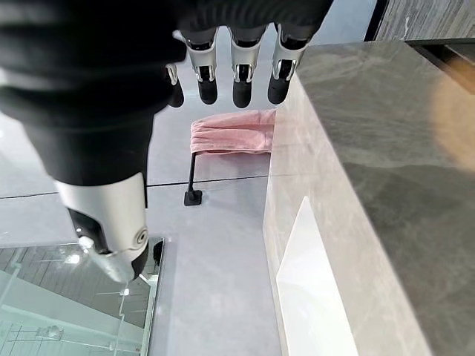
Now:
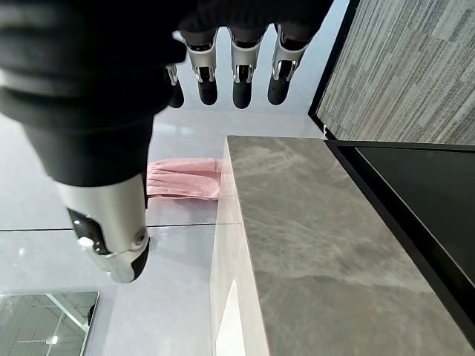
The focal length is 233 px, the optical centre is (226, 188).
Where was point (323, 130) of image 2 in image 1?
hidden
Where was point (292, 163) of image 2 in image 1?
[370, 65]
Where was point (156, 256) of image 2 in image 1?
[209, 208]
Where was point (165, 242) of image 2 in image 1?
[216, 195]
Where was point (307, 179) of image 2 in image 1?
[391, 78]
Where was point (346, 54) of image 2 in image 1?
out of view
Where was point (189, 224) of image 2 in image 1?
[237, 178]
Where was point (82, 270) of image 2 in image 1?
[147, 221]
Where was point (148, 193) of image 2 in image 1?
[195, 150]
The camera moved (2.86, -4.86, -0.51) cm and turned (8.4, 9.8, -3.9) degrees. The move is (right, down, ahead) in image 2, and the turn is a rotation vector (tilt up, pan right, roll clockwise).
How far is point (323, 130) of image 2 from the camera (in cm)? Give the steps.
Match in image 1: hidden, so can't triangulate
Depth: about 146.3 cm
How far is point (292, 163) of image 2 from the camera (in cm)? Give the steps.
Match in image 1: (370, 65)
Lens distortion: small
Corrected for the turn = (370, 65) rotated by (-8.4, -9.8, 3.9) degrees = (319, 121)
Disparity in y = 121 - 163 = -42 px
Pixels from centre = 121 - 188 = -67 px
Depth = (focal length * move down - pixels from centre * move ahead) / disparity = (233 * (-4.86) - (-67) * (-0.51)) / (-42) = (-1132.38 - 34.17) / (-42) = -1166.55 / (-42) = 27.8 cm
